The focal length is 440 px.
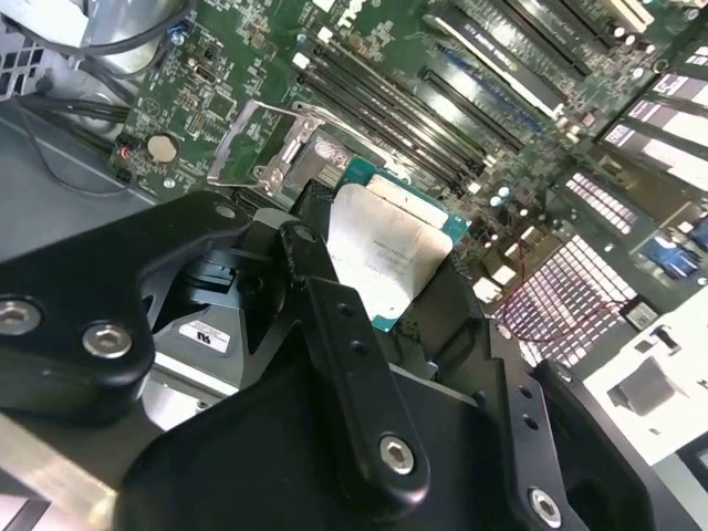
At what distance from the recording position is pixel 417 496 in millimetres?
61

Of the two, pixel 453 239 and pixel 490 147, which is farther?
pixel 490 147

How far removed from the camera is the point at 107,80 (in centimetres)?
30.7

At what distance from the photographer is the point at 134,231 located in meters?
0.086

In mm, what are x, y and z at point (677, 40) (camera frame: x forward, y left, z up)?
(288, -216, 147)

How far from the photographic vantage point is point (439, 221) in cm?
14.5

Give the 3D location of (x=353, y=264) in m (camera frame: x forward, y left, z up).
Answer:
(0.151, 0.000, -0.001)

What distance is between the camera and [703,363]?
46.0 cm

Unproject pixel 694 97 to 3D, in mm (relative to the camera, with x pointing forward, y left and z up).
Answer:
(280, -221, 106)

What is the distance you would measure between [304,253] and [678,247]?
222mm

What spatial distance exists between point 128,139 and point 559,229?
322 millimetres

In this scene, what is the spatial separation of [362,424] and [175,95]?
0.301 meters

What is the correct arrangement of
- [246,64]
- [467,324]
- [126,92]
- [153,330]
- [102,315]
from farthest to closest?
[126,92] > [246,64] > [467,324] > [153,330] > [102,315]

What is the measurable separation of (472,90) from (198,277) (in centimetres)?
26.4

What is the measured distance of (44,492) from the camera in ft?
0.182

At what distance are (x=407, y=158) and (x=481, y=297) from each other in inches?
5.00

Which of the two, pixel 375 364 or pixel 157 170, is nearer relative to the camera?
pixel 375 364

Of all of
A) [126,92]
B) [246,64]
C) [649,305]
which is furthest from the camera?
[126,92]

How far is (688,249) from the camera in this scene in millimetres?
230

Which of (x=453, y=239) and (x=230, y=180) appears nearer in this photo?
(x=453, y=239)

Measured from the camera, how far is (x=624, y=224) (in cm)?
25.9

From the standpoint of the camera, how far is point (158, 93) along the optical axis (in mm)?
300

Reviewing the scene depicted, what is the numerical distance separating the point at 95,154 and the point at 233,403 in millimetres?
333
